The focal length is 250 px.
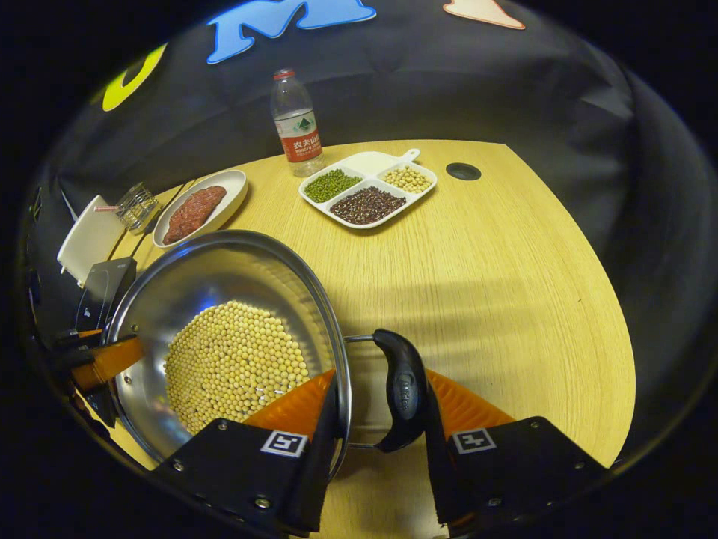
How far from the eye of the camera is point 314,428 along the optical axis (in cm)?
7.5

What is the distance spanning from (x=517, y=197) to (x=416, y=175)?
0.487ft

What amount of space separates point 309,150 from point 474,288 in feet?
1.067

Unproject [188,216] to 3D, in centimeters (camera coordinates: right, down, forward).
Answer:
(-29.8, -10.5, 33.1)

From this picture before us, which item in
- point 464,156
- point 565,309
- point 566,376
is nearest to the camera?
point 566,376

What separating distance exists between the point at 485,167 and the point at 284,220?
1.072 feet

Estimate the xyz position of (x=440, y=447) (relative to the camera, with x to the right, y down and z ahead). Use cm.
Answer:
(2.8, 7.3, 6.1)

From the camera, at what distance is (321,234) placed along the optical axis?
280 mm

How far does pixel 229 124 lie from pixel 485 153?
532 millimetres

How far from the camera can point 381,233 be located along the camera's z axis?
0.857 feet

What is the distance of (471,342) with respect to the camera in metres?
0.170

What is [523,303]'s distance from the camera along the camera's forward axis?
0.587 feet

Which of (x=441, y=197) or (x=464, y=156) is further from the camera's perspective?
(x=464, y=156)

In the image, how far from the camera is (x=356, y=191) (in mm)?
300

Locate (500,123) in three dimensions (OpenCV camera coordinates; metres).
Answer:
(0.278, -0.341, 0.336)

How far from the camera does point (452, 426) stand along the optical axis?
0.071m

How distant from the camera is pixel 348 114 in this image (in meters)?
0.376

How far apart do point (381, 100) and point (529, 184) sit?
1.033 feet

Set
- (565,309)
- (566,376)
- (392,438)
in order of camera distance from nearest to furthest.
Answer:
(392,438) → (566,376) → (565,309)

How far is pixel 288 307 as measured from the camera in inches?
7.97

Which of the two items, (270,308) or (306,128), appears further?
(306,128)

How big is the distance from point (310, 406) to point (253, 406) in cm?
11.3

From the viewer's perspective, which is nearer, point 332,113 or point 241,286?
point 241,286
